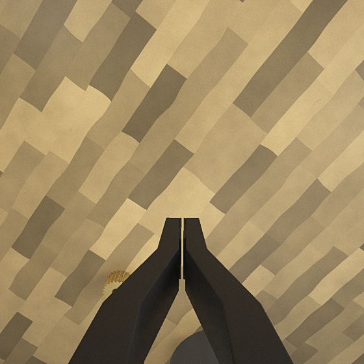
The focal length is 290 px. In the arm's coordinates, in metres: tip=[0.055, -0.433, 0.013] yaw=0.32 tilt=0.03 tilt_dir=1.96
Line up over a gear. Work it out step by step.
Gear: pixel (114, 282)
Where the gripper would land: (183, 185)
Offset right in the image: about -0.057 m
Offset up in the image: about -0.080 m
Image right, in the arm's axes = (cos(yaw), sin(yaw)) = (cos(0.32), sin(0.32)) = (0.949, 0.315)
Image up, in the arm's axes = (-sin(yaw), cos(yaw)) = (-0.315, 0.949)
Move = offset right * image right + offset up * image up = -0.057 * (0.949, 0.315) + (-0.080) * (-0.315, 0.949) = (-0.029, -0.094) m
Target = tip + move = (0.055, -0.433) + (-0.029, -0.094) = (0.026, -0.527) m
Distance to move = sqrt((-0.029)^2 + (-0.094)^2) = 0.098 m
Lined up already (within 0.02 m)? 0.098 >= 0.02, so no
